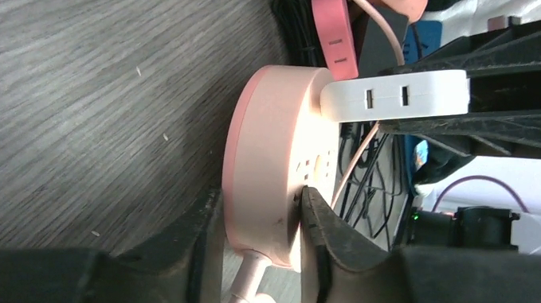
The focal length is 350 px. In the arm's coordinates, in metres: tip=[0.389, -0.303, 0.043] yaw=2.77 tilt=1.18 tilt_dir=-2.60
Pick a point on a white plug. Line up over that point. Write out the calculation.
White plug: pixel (423, 94)
Spot straight below the gripper: (216, 184)
Offset right in the picture ≈ 0.013 m
Offset up in the picture ≈ 0.038 m
Picture right, in the arm's axes = (cos(yaw), sin(yaw)) = (cos(2.77), sin(2.77)) = (-0.932, 0.363)
Picture up, in the arm's axes = (-sin(yaw), cos(yaw)) = (-0.363, -0.932)
Move = offset right · picture right + offset up · picture up = 0.013 · (-0.932, 0.363) + 0.038 · (-0.363, -0.932) = (-0.026, -0.031) m
Target = tip + move = (0.389, -0.303) + (-0.026, -0.031) = (0.363, -0.334) m
Length of the move = √((-0.026)² + (-0.031)²) = 0.040 m
Lined up before moving (within 0.02 m)? 0.040 ≥ 0.02, so no
